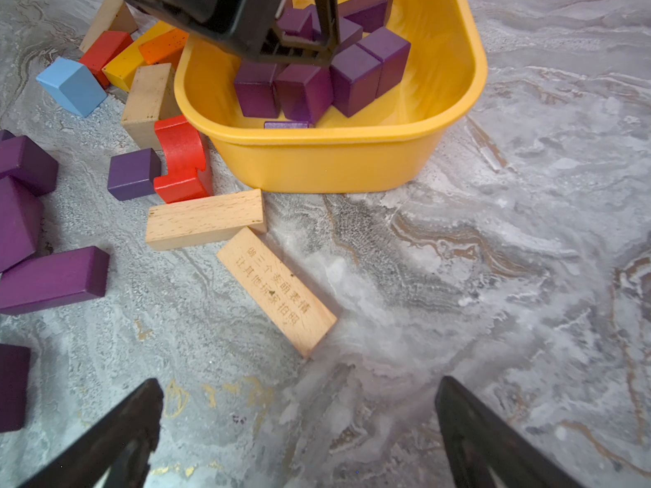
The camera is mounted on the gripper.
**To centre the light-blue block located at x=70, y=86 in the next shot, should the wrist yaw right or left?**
left

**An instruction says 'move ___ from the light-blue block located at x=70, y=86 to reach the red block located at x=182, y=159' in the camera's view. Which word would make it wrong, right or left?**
left

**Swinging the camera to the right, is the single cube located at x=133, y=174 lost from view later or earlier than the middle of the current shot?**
earlier

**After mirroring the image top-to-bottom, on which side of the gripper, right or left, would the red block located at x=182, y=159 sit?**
left

